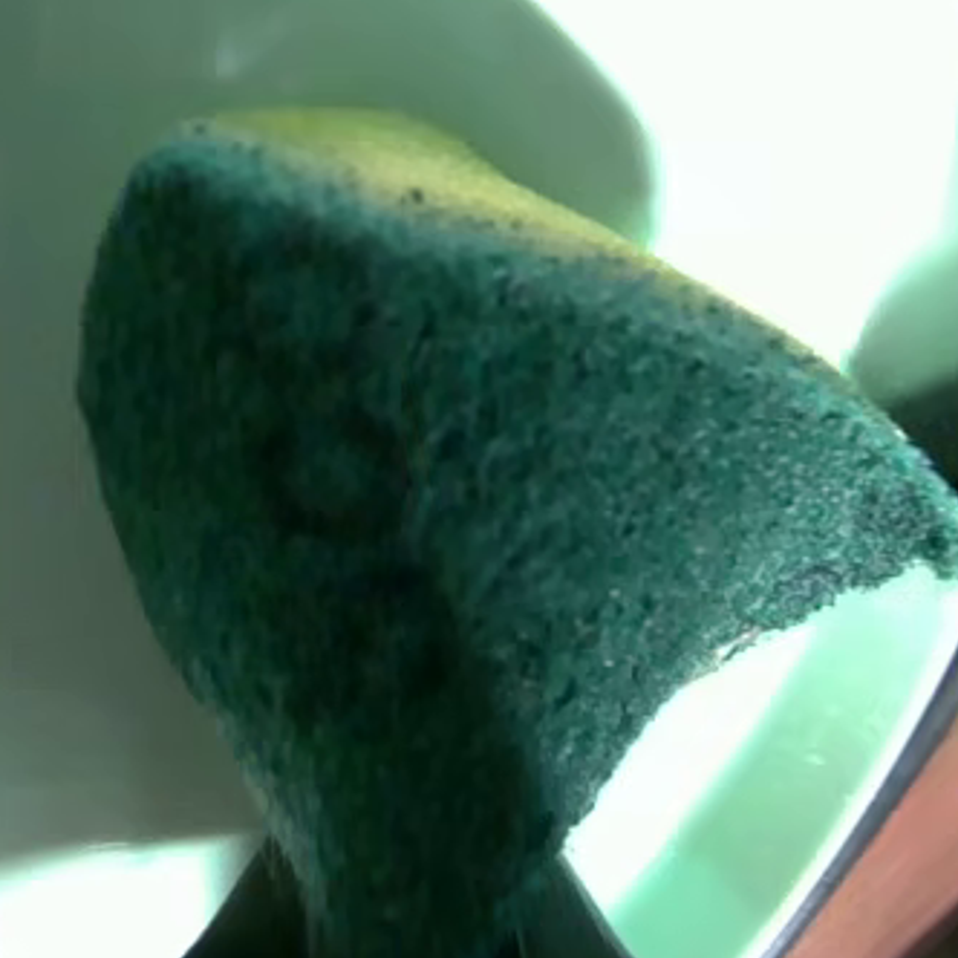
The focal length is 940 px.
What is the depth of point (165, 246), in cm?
6.7
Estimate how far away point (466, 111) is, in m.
0.086
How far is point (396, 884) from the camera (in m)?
0.065
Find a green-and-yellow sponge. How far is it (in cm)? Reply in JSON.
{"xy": [460, 506], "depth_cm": 6.1}
